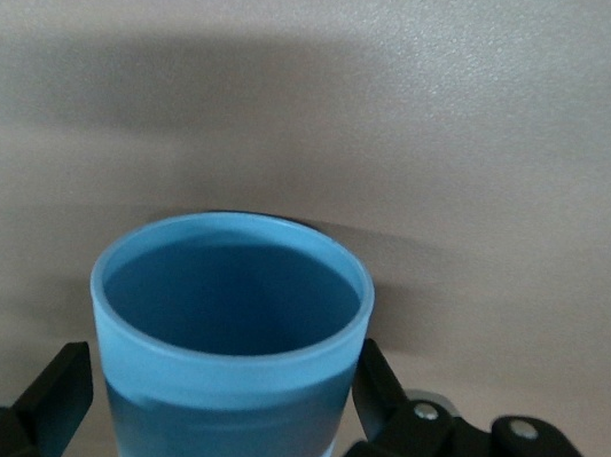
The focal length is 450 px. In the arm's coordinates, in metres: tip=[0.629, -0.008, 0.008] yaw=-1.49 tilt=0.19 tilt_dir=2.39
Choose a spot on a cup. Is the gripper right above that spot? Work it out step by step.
Cup: at (232, 314)
Going straight down, the gripper lands at: (227, 332)
Offset right in the picture ≈ 0.002 m
Offset up in the picture ≈ 0.007 m
Picture right, in the arm's axes = (cos(yaw), sin(yaw)) = (cos(-1.49), sin(-1.49)) = (0.081, -0.997)
Picture up, in the arm's axes = (-sin(yaw), cos(yaw)) = (0.997, 0.081)
Move = offset right * picture right + offset up * picture up = 0.002 * (0.081, -0.997) + 0.007 * (0.997, 0.081) = (0.007, -0.001) m
Target = tip + move = (0.629, -0.008) + (0.007, -0.001) = (0.636, -0.009) m
Distance to move = sqrt(0.007^2 + (-0.001)^2) = 0.007 m
Lined up (within 0.02 m)? 0.007 < 0.02, so yes
